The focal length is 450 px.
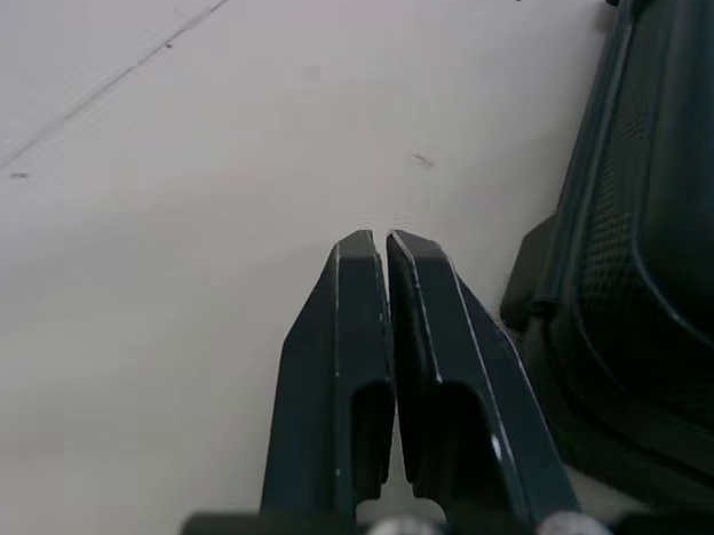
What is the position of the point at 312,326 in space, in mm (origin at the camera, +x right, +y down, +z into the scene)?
(-6, 9, 66)

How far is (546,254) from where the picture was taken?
0.097 metres

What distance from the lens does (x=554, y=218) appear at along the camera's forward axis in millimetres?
106

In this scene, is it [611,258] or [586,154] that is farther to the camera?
[586,154]

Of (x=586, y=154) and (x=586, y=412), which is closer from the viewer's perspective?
(x=586, y=412)

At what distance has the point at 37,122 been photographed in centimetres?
14.1

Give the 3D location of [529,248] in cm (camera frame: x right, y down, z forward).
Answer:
(4.1, -0.5, 10.8)

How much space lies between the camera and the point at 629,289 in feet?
0.238

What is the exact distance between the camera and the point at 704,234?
69 mm

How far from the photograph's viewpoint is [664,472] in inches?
3.24

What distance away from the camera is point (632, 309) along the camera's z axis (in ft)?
0.237

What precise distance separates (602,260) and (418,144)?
0.232 ft

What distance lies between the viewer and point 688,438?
2.90 inches

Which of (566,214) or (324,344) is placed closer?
(324,344)

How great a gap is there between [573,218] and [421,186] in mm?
43

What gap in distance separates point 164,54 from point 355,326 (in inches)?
5.69

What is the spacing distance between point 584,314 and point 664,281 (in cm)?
1.4
